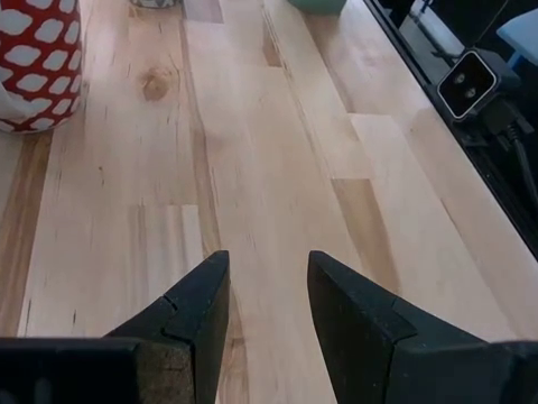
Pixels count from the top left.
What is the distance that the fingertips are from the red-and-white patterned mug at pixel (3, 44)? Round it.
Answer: About 16 cm.
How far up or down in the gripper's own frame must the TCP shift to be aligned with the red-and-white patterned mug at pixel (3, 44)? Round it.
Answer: Up: 7 cm.
